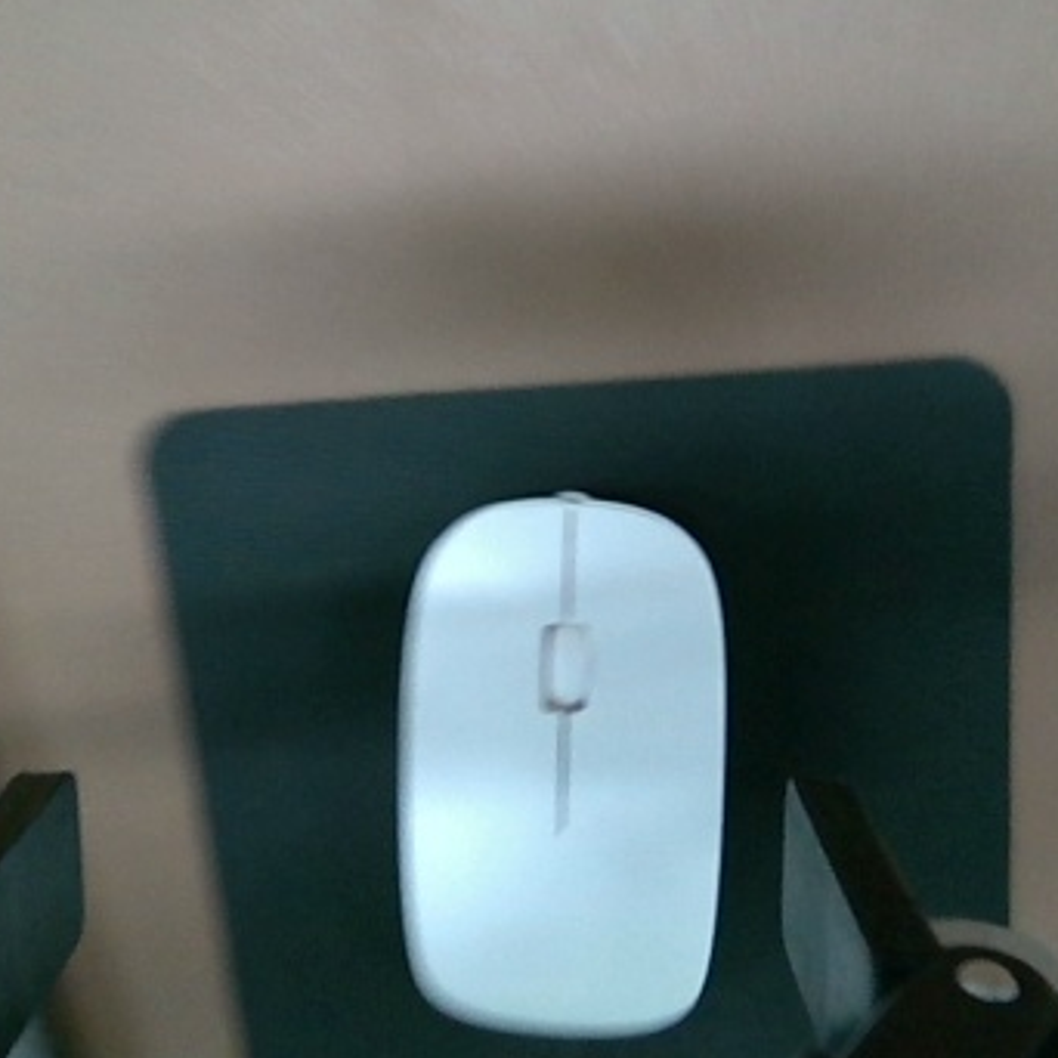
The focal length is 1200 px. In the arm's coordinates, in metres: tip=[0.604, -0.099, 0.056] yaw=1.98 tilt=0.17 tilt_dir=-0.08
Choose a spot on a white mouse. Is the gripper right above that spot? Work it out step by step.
White mouse: pixel (567, 666)
Spot straight below the gripper: (477, 628)
Offset right in the image ≈ 0.016 m
Offset up in the image ≈ -0.006 m
Image right, in the arm's axes = (cos(yaw), sin(yaw)) = (cos(1.98), sin(1.98)) = (-0.398, 0.917)
Image up, in the arm's axes = (-sin(yaw), cos(yaw)) = (-0.917, -0.398)
Move = offset right × image right + offset up × image up = 0.016 × (-0.398, 0.917) + (-0.006) × (-0.917, -0.398) = (-0.001, 0.017) m
New position = tip + move = (0.604, -0.099) + (-0.001, 0.017) = (0.603, -0.082) m
Length of the move = √((-0.001)² + 0.017²) = 0.017 m
Lined up (within 0.02 m)? 0.017 < 0.02, so yes
